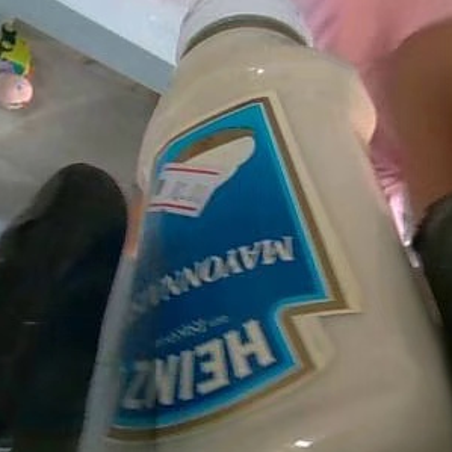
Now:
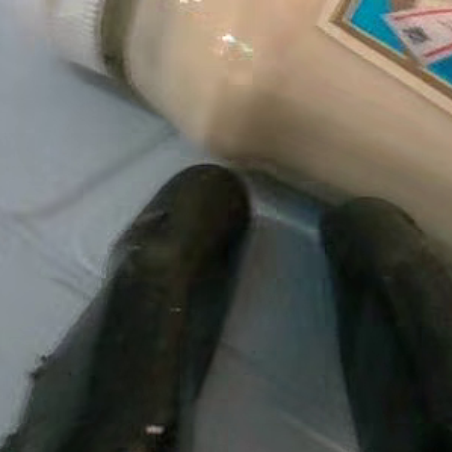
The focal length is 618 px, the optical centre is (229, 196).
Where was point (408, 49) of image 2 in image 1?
moved
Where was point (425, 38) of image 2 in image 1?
moved
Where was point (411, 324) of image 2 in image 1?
on the gripper
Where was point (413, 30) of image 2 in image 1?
moved
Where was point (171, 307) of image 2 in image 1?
on the gripper
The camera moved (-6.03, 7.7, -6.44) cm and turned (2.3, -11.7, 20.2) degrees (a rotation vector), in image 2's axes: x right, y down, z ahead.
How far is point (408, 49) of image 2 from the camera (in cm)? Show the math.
Same point in image 1: it moved, so can't triangulate
Depth ≈ 9.8 cm
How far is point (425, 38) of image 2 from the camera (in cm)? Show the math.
Same point in image 1: it moved, so can't triangulate
Depth ≈ 10.0 cm
